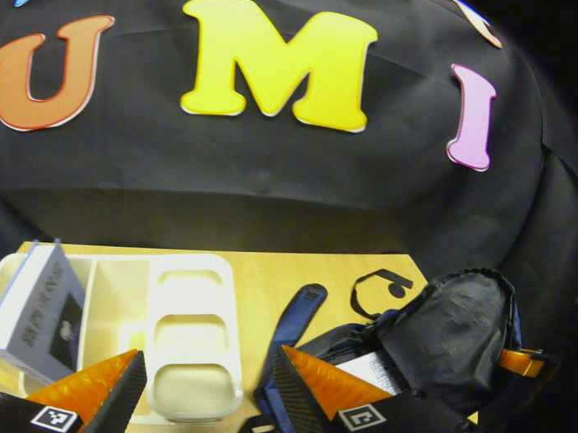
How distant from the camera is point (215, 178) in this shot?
47.1cm

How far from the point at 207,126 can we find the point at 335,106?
0.23m

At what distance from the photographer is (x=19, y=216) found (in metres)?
0.38

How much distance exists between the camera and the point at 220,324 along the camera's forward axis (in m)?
0.26

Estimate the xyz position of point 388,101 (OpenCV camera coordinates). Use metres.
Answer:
(0.211, -0.256, 0.446)

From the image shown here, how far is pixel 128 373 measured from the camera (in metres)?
0.08

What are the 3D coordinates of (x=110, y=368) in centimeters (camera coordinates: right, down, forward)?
(-8.1, 8.4, 8.4)

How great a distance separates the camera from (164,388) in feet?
0.61

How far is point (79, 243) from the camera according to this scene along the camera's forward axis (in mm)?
485

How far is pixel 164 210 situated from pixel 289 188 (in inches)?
10.08

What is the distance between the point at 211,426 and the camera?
0.815ft

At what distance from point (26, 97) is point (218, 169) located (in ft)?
1.40

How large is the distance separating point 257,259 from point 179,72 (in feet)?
1.56

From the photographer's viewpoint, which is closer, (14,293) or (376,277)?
(14,293)

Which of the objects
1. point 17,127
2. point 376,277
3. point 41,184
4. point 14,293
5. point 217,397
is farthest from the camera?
point 376,277

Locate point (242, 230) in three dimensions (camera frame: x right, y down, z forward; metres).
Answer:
(-0.101, 0.034, 0.565)

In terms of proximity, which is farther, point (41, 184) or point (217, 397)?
point (41, 184)

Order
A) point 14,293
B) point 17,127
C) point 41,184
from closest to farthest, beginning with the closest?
point 14,293 < point 17,127 < point 41,184

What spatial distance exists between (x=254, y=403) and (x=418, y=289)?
1.706ft

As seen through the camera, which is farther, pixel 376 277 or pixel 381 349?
pixel 376 277

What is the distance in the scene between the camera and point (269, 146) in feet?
1.51

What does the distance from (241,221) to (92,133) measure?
364 mm

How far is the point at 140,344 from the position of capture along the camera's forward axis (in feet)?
1.06
